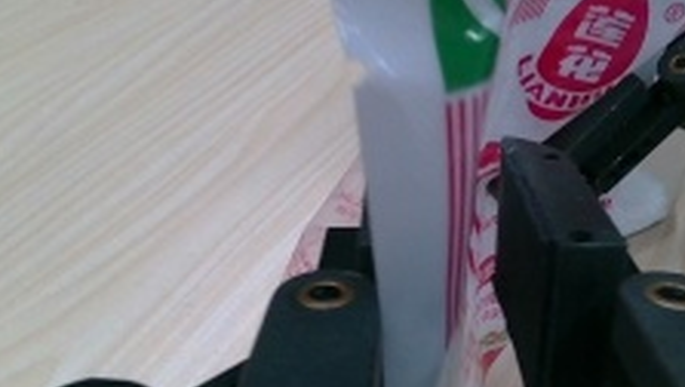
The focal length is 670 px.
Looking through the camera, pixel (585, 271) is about 8 cm away.
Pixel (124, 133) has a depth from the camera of 33 cm.
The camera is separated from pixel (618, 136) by 15 cm.
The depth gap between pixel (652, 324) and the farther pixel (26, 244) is 22 cm.
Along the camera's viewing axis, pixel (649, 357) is 6 cm out.
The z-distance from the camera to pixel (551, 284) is 8 cm.
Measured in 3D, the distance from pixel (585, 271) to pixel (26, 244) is 26 cm.
